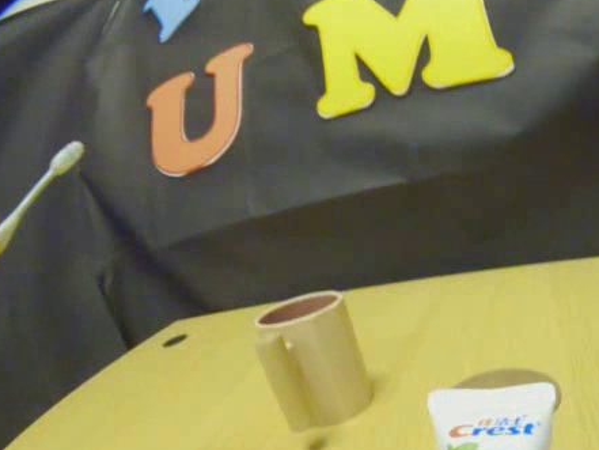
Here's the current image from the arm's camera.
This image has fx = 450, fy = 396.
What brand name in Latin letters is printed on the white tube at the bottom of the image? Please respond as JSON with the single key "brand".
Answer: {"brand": "Crest"}
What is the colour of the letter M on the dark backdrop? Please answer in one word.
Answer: Yellow
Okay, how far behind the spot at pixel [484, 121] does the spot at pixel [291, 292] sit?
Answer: 19.2 centimeters
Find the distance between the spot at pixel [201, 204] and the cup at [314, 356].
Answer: 66.5 centimeters
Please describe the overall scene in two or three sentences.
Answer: A beige mug with a darker interior stands on a light wood-toned table, and part of a white tube is visible in the foreground. A toothbrush extends into view from the left edge. Behind the table hangs a dark backdrop decorated with large colourful letters.
